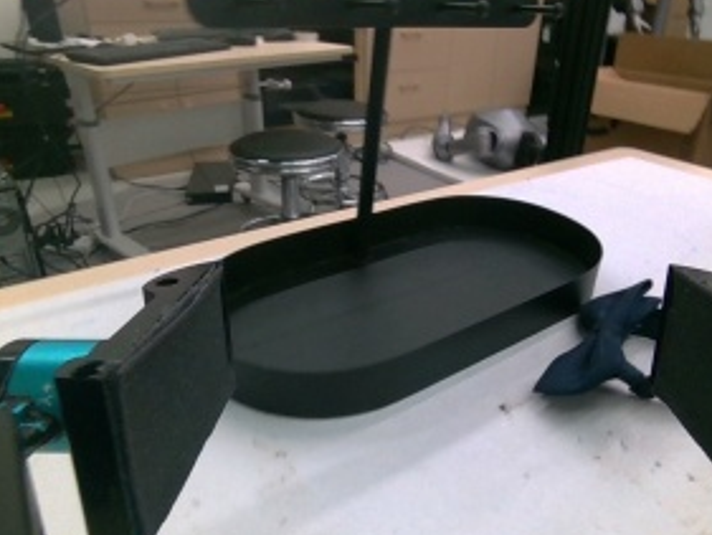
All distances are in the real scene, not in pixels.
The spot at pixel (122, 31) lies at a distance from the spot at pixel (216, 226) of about 0.90 metres.
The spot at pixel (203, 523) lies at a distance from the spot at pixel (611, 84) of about 2.17 metres.
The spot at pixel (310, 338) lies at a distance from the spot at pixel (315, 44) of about 1.62 metres.
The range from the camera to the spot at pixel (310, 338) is 0.34 metres.
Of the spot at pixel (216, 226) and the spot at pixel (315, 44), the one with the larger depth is the spot at pixel (216, 226).
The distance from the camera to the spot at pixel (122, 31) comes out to 2.23 metres.
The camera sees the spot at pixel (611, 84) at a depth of 1.98 metres.
